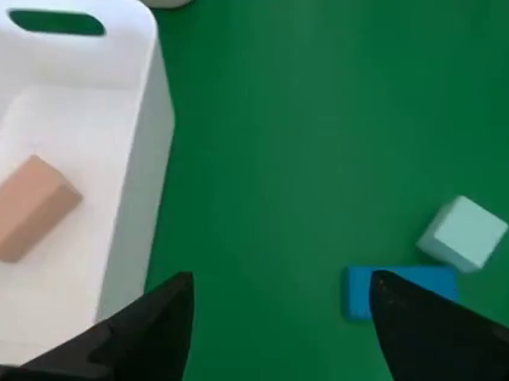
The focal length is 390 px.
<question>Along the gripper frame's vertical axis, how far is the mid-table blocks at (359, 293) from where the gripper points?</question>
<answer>Down 6.0 centimeters.</answer>
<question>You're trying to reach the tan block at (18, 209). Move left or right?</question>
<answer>Left.</answer>
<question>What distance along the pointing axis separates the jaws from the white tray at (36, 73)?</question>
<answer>18.8 centimeters.</answer>
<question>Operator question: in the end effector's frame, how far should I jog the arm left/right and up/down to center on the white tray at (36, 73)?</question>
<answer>Left 15.3 centimeters and up 5.7 centimeters.</answer>
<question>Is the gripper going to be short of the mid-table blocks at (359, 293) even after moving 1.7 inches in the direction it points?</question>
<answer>Yes.</answer>
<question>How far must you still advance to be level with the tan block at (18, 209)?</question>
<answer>11.5 centimeters.</answer>
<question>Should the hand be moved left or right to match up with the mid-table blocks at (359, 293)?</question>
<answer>Right.</answer>
